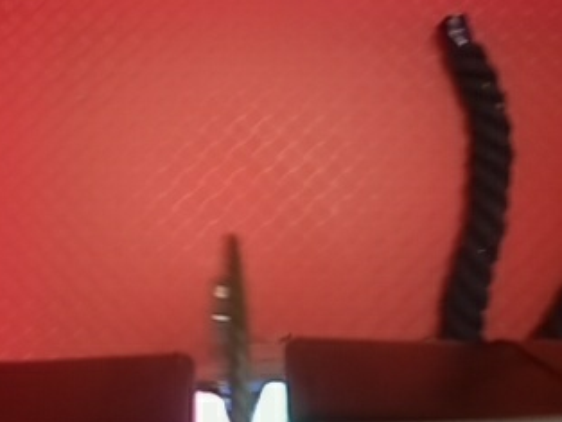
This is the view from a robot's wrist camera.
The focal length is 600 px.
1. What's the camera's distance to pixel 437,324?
I'd estimate 26.4 centimetres.
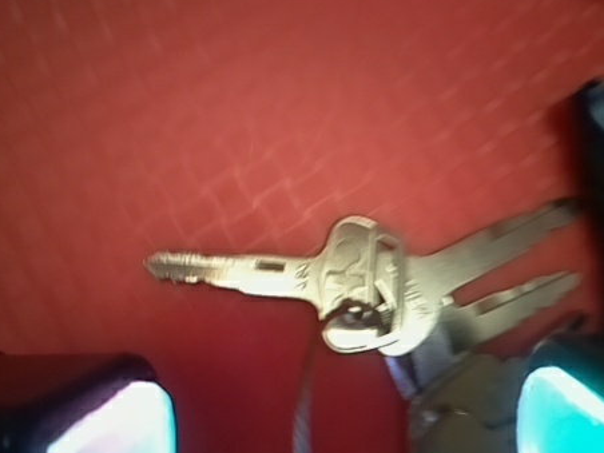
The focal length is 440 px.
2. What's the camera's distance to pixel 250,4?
I'd estimate 10.5 centimetres.
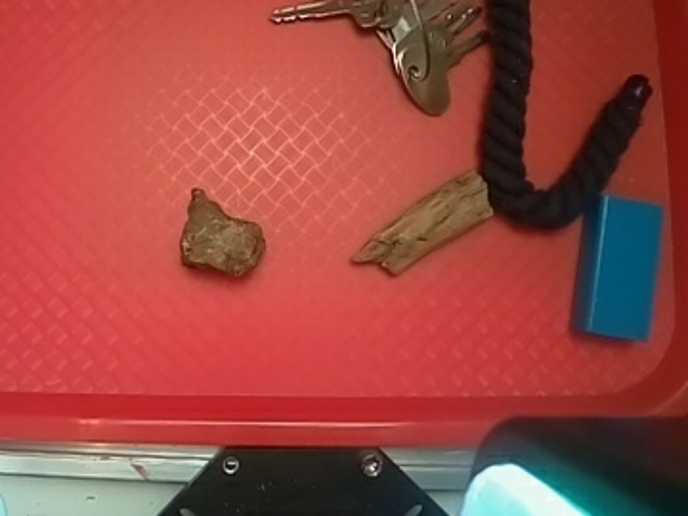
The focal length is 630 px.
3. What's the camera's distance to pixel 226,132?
I'd estimate 28.7 centimetres.
